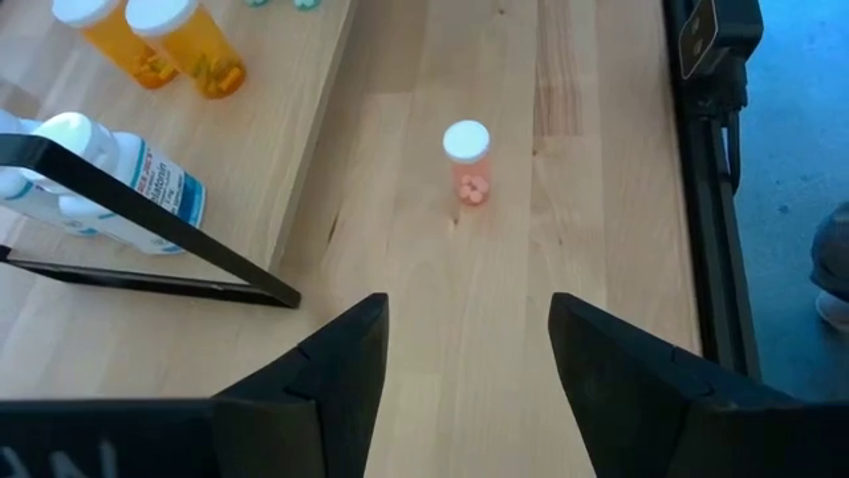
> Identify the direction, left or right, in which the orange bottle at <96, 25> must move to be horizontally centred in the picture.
right
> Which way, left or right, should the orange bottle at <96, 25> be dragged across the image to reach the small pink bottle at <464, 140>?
right
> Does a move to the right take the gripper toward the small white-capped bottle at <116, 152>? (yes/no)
no
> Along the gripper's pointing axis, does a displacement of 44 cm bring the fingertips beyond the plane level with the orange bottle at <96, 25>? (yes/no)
yes
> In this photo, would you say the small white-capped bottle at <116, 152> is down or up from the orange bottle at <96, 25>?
down
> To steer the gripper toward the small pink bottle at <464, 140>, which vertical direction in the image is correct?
up
